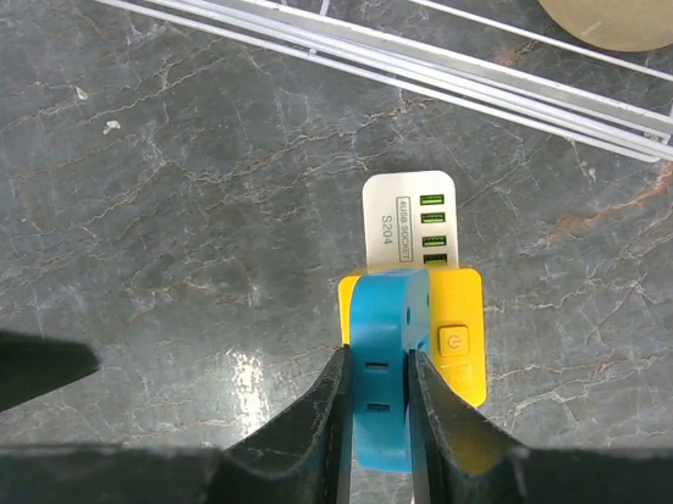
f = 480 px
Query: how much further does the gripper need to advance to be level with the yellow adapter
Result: 3.7 cm
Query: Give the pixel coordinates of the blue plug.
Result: (386,304)
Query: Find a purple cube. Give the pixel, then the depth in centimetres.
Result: I don't see any purple cube in this image.
